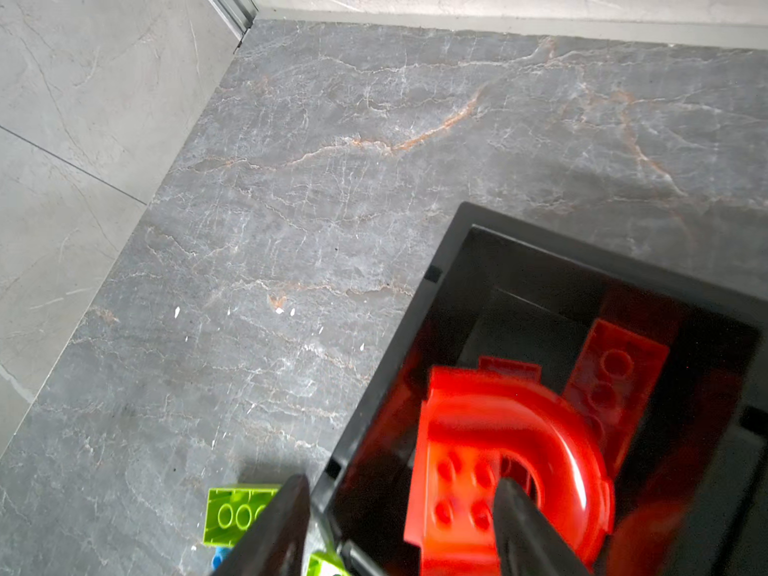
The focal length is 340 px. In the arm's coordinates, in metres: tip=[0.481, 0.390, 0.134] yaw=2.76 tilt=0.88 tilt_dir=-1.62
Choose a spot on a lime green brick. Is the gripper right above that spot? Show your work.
Lime green brick: pixel (237, 503)
Going straight down, the gripper lands at: (443, 472)
Offset right in the picture ~ -0.158 m
Offset up in the picture ~ -0.027 m
Picture right, in the arm's axes = (cos(yaw), sin(yaw)) = (cos(2.76), sin(2.76)) = (-0.928, 0.372)
Picture up, in the arm's axes = (-sin(yaw), cos(yaw)) = (-0.372, -0.928)
Move = offset right * picture right + offset up * picture up = -0.158 * (-0.928, 0.372) + (-0.027) * (-0.372, -0.928) = (0.157, -0.034) m
New position = tip + move = (0.481, 0.390) + (0.157, -0.034) = (0.638, 0.356) m
Length of the move = sqrt(0.157**2 + (-0.034)**2) = 0.161 m
Lined up (within 0.02 m)? 0.161 >= 0.02, so no
